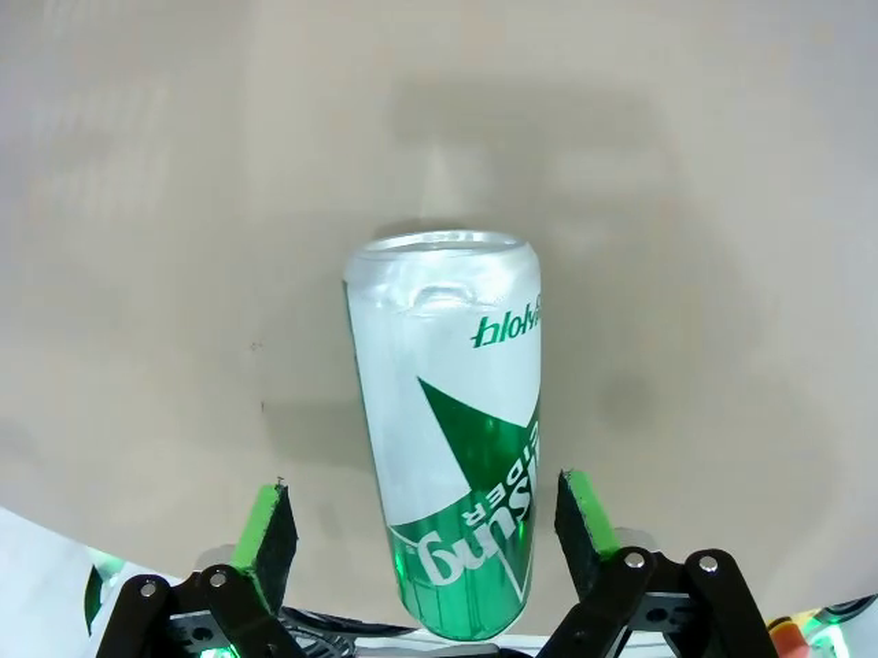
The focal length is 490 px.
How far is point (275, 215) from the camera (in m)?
0.156
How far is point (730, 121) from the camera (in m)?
0.130
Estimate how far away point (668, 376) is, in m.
0.164
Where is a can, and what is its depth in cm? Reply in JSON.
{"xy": [443, 302], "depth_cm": 10.2}
